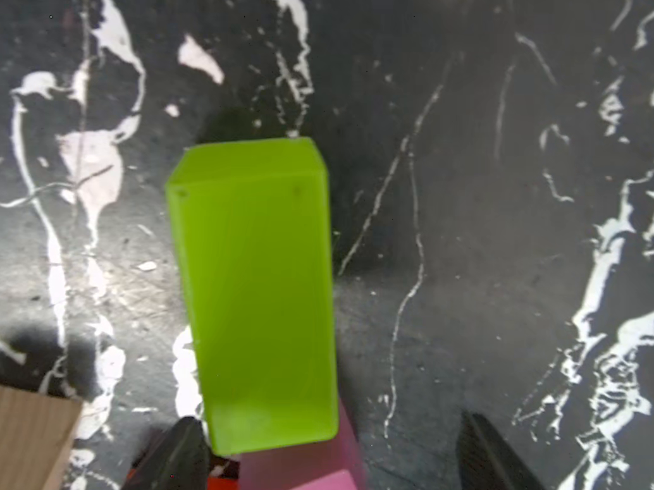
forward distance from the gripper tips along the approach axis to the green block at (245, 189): 0.7 cm
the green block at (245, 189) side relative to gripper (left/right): Left
